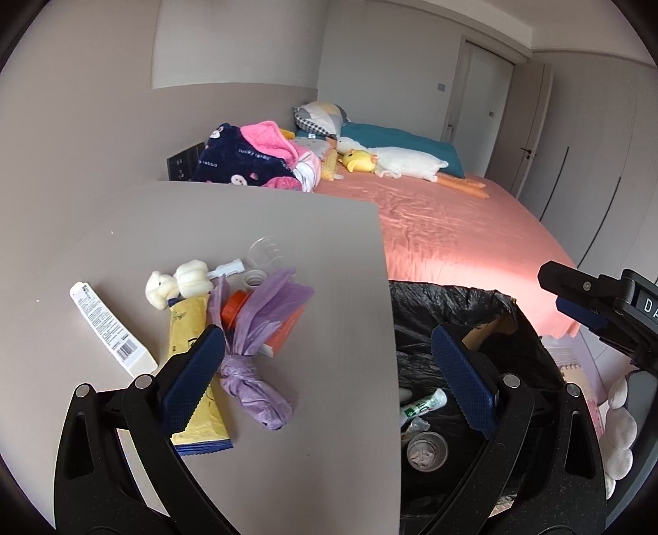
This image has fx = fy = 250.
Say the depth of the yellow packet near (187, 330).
7.1 in
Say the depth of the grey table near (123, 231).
12.2 in
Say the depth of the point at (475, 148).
137.4 in
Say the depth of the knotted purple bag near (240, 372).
6.3 in
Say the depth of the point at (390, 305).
10.7 in
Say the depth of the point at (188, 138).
21.6 in
